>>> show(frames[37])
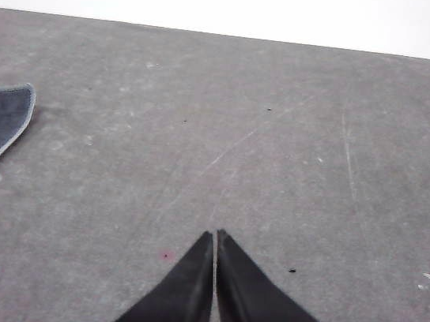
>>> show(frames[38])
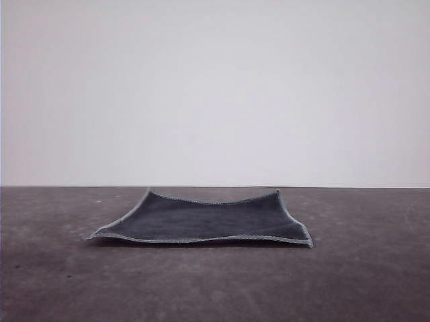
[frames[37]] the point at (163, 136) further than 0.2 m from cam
Yep
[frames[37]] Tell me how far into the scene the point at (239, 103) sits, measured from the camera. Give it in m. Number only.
0.459
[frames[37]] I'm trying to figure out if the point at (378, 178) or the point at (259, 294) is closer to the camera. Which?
point at (259, 294)
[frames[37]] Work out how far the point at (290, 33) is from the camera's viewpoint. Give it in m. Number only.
0.685
